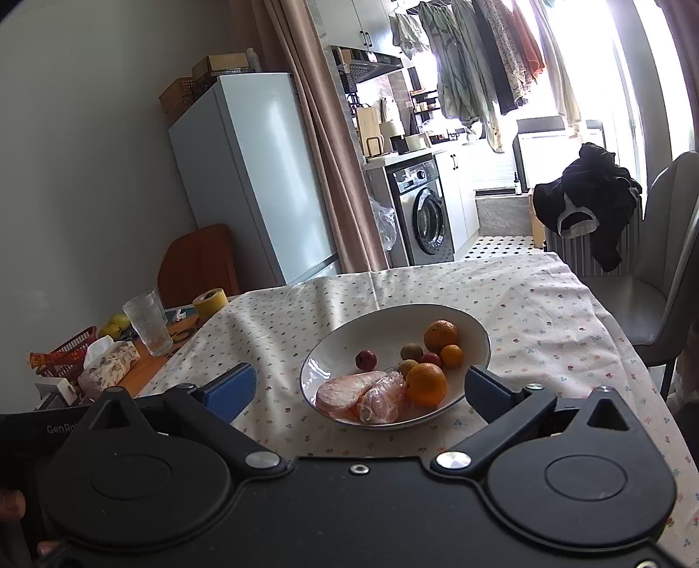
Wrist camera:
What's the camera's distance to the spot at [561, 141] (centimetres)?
I'd say 204.1 centimetres.
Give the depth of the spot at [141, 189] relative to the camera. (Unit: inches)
Roughly 47.1 inches from the viewpoint.
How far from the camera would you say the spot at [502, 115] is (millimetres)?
Estimated at 1755 millimetres.
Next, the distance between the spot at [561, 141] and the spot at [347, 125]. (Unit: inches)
approx 73.1 inches
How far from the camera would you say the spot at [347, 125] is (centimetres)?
Close to 134.7 centimetres.
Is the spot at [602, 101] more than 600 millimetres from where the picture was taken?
yes
